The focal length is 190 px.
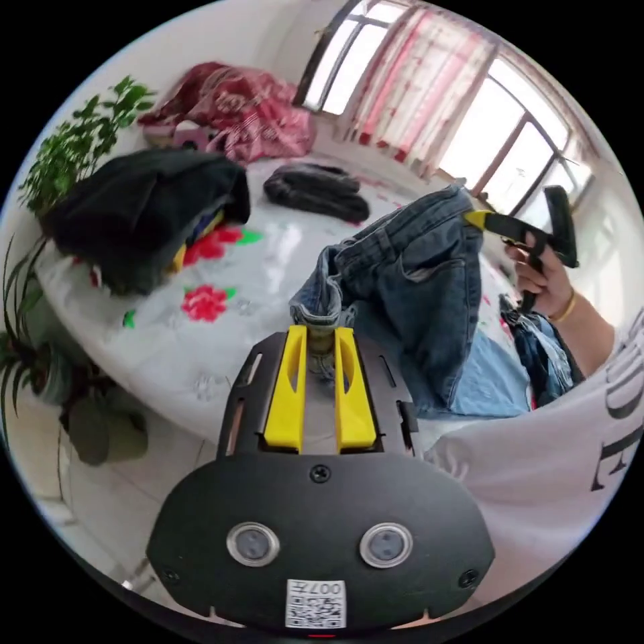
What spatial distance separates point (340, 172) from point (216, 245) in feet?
2.198

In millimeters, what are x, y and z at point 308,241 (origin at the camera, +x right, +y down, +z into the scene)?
(-49, -261, 532)

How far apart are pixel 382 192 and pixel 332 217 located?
1.064 metres

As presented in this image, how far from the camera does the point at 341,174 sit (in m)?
0.688

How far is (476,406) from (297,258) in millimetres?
631

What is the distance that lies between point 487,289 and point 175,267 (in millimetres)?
1591

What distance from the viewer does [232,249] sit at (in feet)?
1.356

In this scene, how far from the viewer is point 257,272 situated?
0.401 m

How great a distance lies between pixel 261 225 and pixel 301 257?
0.596 ft

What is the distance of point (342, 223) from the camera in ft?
2.226

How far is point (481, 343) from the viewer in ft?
1.746

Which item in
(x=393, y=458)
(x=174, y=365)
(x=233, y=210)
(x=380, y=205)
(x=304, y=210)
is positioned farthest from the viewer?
(x=380, y=205)

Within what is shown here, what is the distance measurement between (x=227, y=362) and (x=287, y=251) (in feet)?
1.090

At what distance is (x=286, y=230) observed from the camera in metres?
0.528

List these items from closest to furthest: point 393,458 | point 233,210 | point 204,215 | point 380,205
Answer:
point 393,458
point 204,215
point 233,210
point 380,205

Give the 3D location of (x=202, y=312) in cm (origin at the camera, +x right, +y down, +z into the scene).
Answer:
(-22.6, -2.8, 30.4)

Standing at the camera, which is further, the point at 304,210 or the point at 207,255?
the point at 304,210

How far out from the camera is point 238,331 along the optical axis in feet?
1.022

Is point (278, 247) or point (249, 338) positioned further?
point (278, 247)

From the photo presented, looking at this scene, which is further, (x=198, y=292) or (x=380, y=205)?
(x=380, y=205)

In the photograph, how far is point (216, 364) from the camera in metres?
0.266

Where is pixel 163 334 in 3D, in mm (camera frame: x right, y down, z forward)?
(-278, 11, 253)

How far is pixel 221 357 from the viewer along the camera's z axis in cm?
27.5
